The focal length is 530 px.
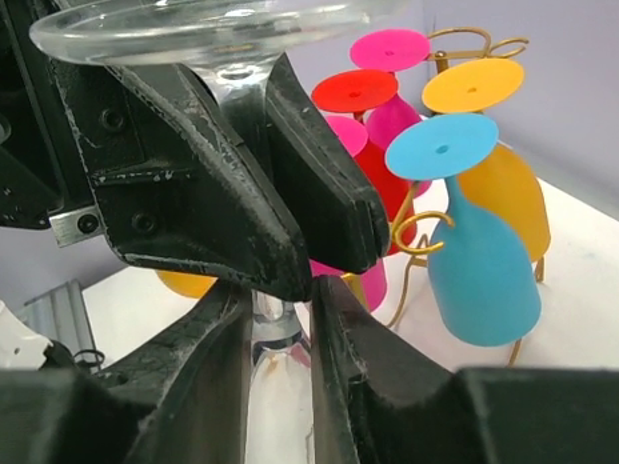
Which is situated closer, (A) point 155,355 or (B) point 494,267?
(A) point 155,355

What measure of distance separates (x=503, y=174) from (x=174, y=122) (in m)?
0.372

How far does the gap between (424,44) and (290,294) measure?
0.445 metres

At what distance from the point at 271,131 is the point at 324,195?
0.062 ft

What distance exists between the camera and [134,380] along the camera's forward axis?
7.0cm

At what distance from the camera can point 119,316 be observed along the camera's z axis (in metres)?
0.795

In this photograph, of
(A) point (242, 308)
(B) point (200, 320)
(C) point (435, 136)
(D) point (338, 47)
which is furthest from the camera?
(D) point (338, 47)

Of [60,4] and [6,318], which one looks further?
[6,318]

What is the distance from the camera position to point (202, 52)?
97mm

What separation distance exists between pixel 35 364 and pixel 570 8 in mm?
761

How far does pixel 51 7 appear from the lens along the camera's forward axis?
118 millimetres

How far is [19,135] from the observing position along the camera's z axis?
0.230 m

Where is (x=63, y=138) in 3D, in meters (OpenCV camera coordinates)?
(-0.070, -0.027, 0.146)

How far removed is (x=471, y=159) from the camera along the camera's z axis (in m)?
0.325

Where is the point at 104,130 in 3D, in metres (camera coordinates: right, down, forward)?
(-0.053, -0.026, 0.133)

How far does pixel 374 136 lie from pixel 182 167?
344 mm

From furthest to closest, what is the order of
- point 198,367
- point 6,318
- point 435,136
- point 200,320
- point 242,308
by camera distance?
point 6,318 > point 435,136 > point 242,308 > point 200,320 > point 198,367

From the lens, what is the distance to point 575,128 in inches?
29.50

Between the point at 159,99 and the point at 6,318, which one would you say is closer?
the point at 159,99

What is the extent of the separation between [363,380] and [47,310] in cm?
88.3

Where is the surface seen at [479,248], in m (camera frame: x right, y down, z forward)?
(0.122, 0.012, 0.380)

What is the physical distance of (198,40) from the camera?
94mm

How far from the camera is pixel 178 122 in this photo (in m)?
0.103
